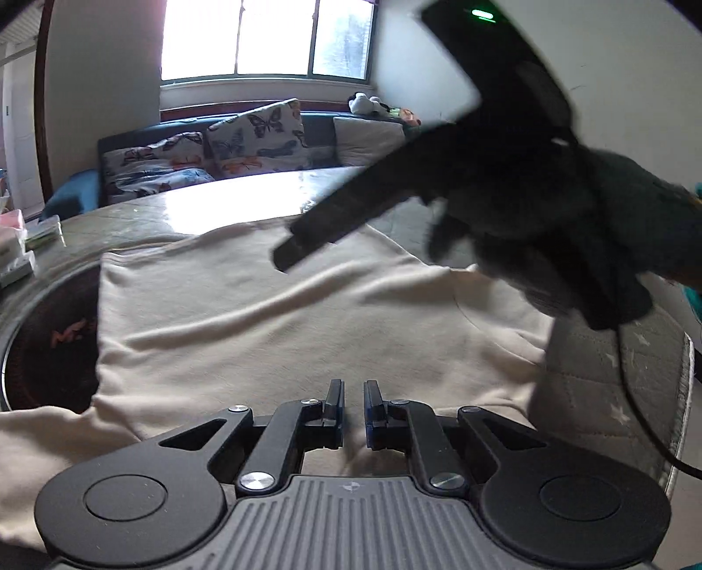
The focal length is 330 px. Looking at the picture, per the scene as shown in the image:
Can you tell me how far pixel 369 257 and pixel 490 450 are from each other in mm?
250

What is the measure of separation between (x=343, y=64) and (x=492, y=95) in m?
3.355

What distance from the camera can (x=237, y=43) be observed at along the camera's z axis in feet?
6.274

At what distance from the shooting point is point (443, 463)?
0.217 feet

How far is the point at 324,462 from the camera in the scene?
0.135m

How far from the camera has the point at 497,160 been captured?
0.381 feet

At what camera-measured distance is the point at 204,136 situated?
1.563m

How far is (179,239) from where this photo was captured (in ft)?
1.044

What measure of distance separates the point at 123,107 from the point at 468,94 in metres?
2.382

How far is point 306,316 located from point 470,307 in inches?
5.18

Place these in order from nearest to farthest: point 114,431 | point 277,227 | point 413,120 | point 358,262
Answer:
point 114,431 → point 358,262 → point 277,227 → point 413,120

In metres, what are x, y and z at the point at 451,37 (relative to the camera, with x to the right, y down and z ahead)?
(0.039, -0.107, 0.090)

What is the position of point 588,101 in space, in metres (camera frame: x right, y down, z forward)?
(1.434, -1.262, 1.272)

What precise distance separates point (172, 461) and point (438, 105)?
288.4cm

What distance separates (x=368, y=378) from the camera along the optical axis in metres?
0.185

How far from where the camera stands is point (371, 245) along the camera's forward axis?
0.324 metres

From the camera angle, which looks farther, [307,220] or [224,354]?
[224,354]

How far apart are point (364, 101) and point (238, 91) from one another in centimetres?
102.5

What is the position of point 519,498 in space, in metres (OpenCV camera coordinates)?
(0.033, 0.037, 0.049)

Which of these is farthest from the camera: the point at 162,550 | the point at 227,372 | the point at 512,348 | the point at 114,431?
the point at 512,348

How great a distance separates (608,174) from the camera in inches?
4.24

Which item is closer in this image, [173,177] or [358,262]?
[358,262]
